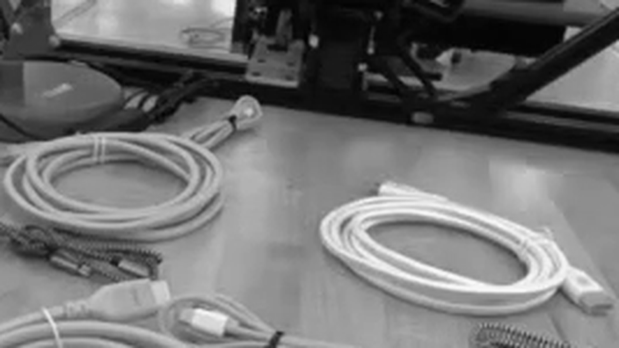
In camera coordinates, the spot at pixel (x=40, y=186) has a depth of 18.3 in.
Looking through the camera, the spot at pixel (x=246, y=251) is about 18.1 in away.
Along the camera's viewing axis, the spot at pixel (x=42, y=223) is 17.4 in out.
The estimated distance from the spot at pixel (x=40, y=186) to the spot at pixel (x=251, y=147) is 8.1 in.
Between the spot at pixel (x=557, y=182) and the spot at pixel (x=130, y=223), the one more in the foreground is the spot at pixel (x=130, y=223).
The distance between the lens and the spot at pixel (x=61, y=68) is 26.0 in.
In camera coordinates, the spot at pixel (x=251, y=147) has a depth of 24.7 in.
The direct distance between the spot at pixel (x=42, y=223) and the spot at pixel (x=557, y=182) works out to 16.6 in.
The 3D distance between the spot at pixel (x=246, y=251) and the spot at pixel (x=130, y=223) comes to 2.9 in.
